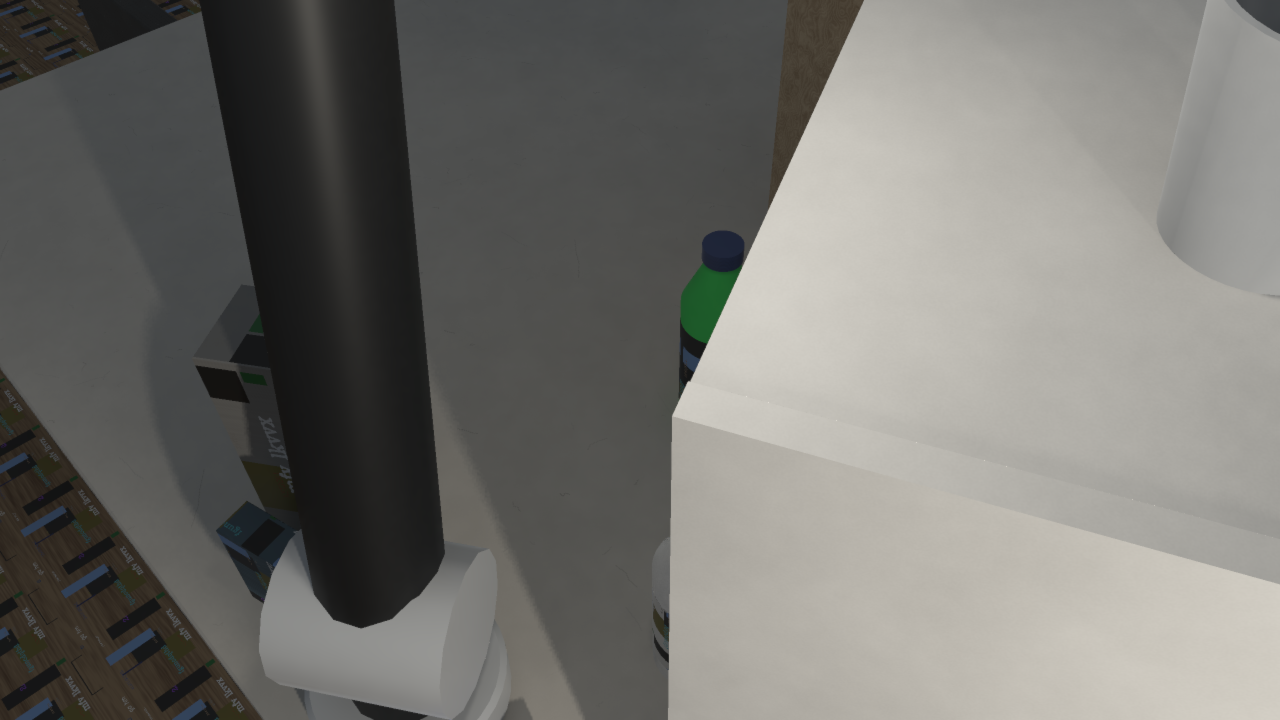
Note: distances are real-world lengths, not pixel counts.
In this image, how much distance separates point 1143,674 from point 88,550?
1970mm

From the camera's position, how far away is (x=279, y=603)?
585 millimetres

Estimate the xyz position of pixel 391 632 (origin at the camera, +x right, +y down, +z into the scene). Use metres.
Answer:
(-0.137, 0.150, 0.573)

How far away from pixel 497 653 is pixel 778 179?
50.4cm

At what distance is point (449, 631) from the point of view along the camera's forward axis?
0.57 meters

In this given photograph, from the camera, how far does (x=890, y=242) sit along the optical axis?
1.087 ft

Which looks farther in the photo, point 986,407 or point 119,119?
point 119,119

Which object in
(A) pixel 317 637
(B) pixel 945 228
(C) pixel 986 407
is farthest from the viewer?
(A) pixel 317 637

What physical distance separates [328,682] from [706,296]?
357mm

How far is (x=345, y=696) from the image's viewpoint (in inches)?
23.90

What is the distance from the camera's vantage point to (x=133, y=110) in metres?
1.18

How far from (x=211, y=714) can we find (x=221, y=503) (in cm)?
103.6

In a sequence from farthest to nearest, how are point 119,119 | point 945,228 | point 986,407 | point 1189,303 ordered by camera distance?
point 119,119 → point 945,228 → point 1189,303 → point 986,407

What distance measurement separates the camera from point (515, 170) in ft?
3.58

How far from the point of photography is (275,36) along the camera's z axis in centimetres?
39.6

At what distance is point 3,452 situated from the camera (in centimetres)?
203.5

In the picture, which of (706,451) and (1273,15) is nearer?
(706,451)

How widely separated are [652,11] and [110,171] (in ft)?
2.16

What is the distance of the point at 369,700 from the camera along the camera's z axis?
1.973ft

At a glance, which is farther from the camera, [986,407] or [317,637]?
[317,637]

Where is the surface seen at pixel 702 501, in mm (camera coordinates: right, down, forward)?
(18, 42, 306)

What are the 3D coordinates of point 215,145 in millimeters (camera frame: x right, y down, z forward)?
(-461, -233, 1130)

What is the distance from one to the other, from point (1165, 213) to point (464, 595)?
1.367ft
